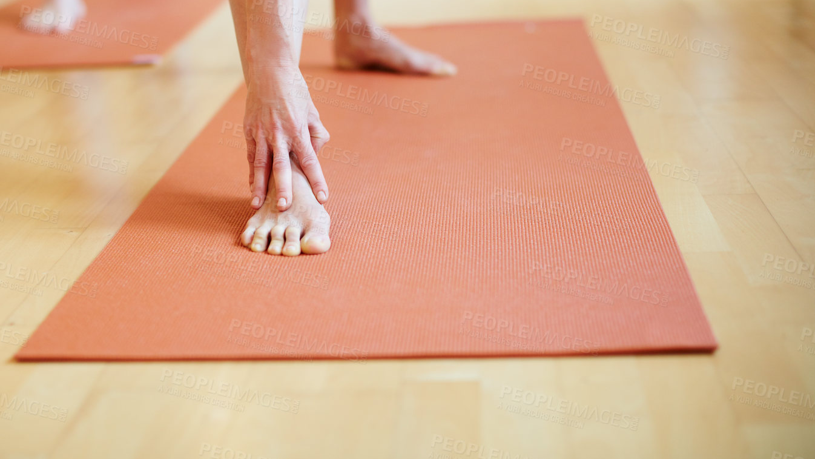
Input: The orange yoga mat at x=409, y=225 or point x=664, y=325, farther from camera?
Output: The orange yoga mat at x=409, y=225.
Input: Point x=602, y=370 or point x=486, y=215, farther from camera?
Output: Point x=486, y=215.
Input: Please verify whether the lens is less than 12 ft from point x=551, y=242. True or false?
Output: True.
